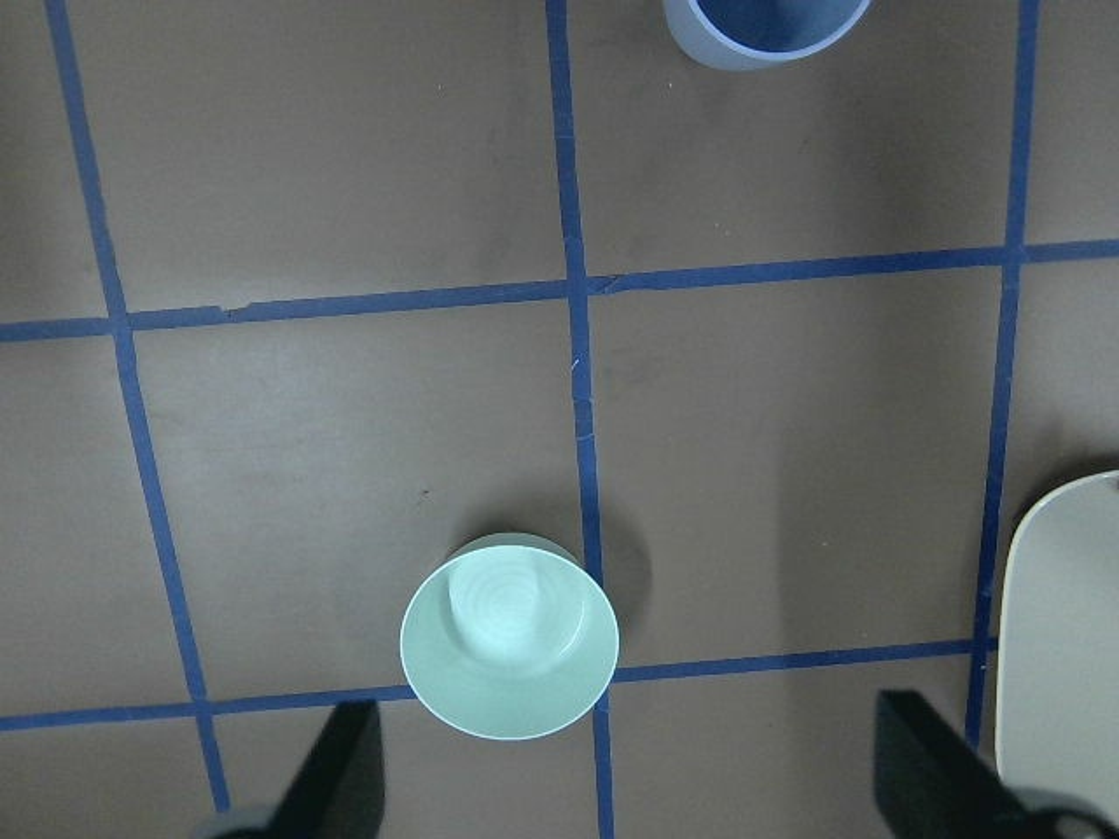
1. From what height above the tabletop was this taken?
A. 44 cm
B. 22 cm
A
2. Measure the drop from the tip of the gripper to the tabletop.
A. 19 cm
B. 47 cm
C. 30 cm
C
